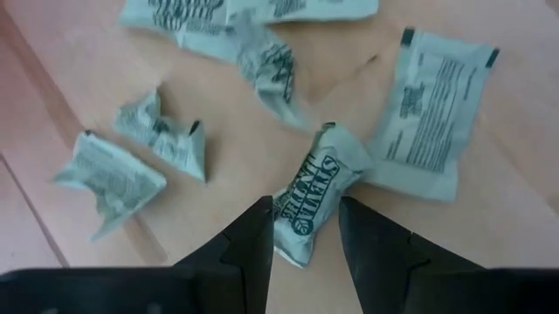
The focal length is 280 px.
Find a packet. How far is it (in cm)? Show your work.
Pixel: (417, 143)
Edges: (405, 192), (450, 39)
Size in pixels = √((450 − 405)² + (192 − 39)²) = 159 px
Physical size ≈ 5.8 cm
Distance = focal length × physical size ÷ size in pixels = 280 × 5.8 ÷ 159 = 10.2 cm
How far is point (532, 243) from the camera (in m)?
0.097
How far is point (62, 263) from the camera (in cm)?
12.7
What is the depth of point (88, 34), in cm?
13.0
